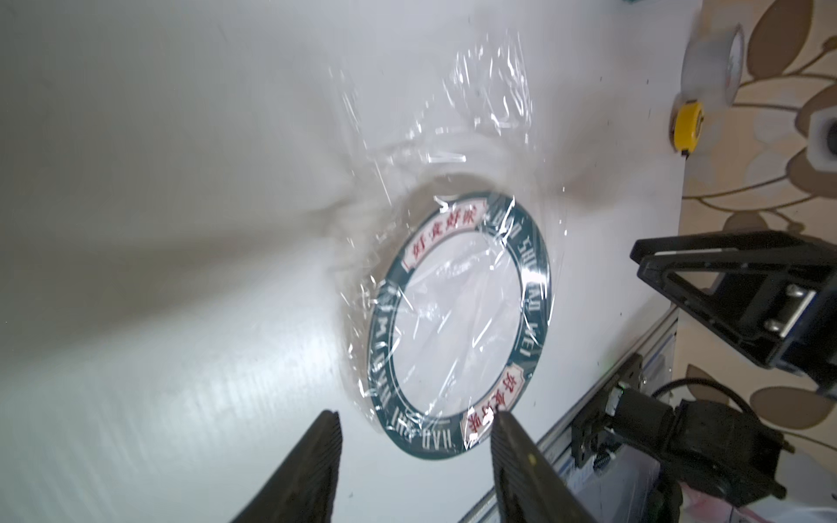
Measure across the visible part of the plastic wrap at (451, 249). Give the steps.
True span ≈ 26.3 cm
Edges: (445, 74), (459, 452)
Apparent span = √((459 - 445)² + (452 - 74)²) = 378 px
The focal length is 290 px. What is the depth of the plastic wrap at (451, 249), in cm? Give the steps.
Distance from the camera = focal length × true span / apparent span = 290 × 26.3 / 378 = 20.2 cm
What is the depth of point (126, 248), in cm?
11.2
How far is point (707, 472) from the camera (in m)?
0.312
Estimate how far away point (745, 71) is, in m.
0.449
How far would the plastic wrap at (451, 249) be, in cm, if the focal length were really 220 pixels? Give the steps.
Distance from the camera = focal length × true span / apparent span = 220 × 26.3 / 378 = 15.3 cm
